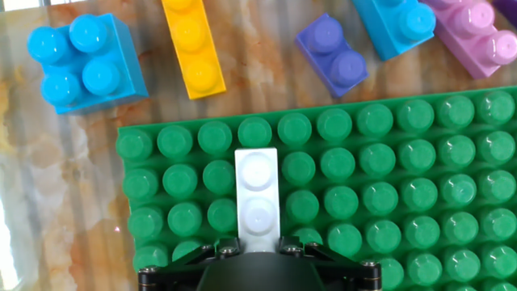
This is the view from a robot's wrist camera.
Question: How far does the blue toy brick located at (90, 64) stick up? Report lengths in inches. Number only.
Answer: 2.3

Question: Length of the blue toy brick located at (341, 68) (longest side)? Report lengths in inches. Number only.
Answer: 2.3

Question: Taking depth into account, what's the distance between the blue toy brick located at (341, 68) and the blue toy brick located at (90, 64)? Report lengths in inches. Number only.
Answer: 7.2

